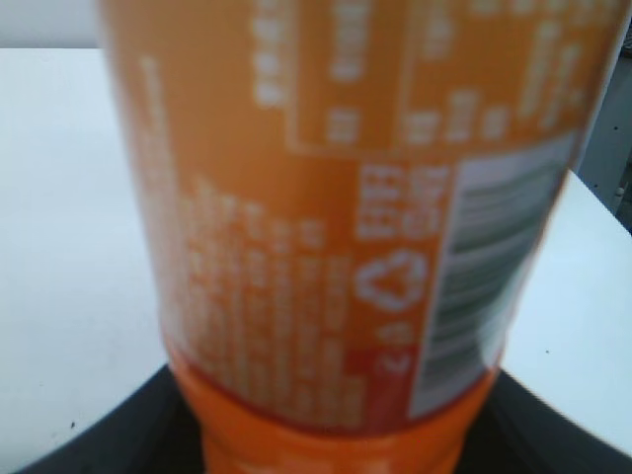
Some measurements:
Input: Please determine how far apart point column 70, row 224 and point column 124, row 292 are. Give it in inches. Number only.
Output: 3.0
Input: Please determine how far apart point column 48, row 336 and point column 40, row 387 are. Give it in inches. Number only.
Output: 1.1
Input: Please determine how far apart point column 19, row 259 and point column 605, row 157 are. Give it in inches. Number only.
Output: 52.6
